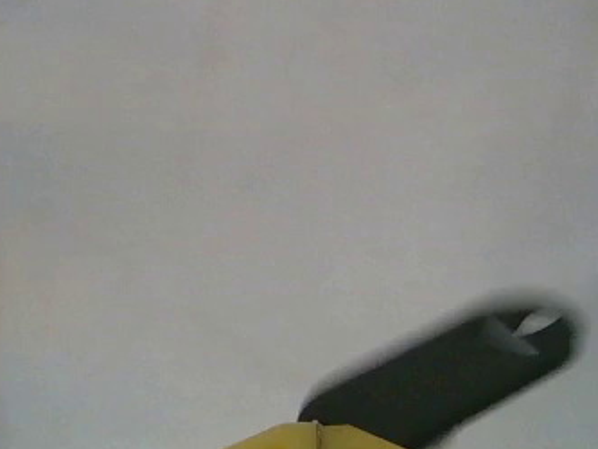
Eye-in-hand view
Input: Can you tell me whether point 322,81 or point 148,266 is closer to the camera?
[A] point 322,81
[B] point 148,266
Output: A
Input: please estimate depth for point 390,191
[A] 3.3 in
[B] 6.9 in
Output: B
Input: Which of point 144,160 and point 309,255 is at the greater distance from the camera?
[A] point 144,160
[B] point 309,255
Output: A
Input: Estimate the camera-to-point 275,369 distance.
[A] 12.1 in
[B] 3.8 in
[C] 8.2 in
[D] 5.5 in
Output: C
